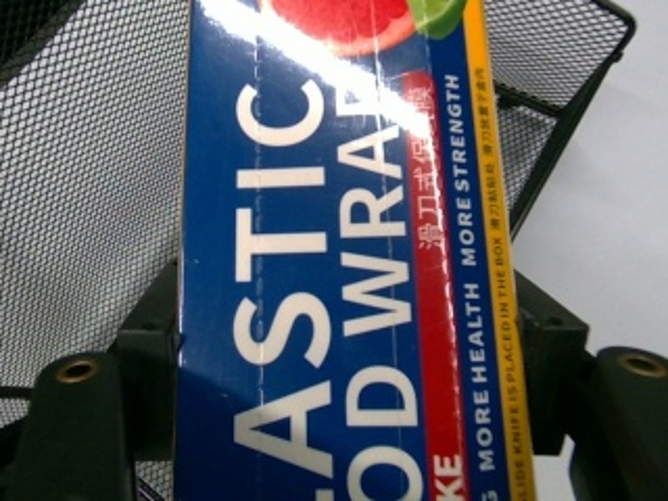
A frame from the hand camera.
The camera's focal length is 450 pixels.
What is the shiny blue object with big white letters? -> A plastic food wrap box
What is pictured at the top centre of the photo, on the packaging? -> It is a picture of cut red citrus fruit, with something green beside it.
I'd like the distance from the camera to the surface at (157, 399). Answer in mm. Roughly is fine. Just the number. -> 72
Estimate depth: the surface at (416, 314). Answer in mm. Roughly is fine. Just the number. -> 76
Can you tell how far the surface at (266, 481) is from the camera (mm)? Roughly is fine. Just the number. -> 69
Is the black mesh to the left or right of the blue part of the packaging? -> Left
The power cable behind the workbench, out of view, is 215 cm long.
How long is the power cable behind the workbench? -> The power cable is 215 cm long.
Tell me how far into the scene the glossy box located at (332, 259) sits, measured from the camera. Answer in mm. Roughly is fine. Just the number. -> 77
